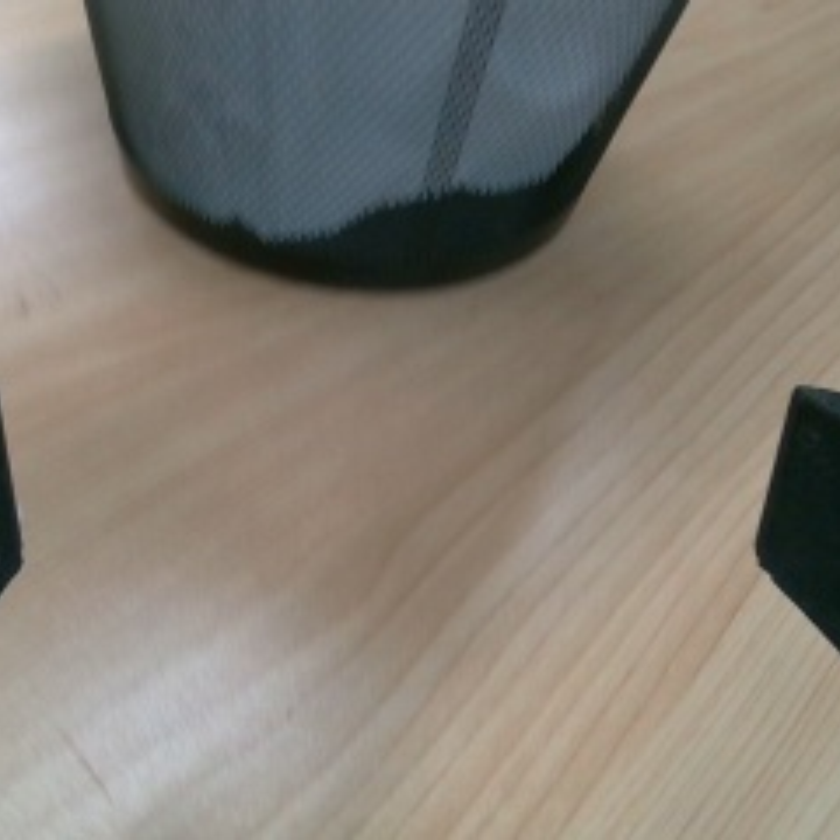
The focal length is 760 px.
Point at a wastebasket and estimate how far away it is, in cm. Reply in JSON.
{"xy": [386, 120], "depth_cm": 20.9}
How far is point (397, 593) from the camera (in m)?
0.20
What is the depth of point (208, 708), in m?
0.17
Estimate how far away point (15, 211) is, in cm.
26.5
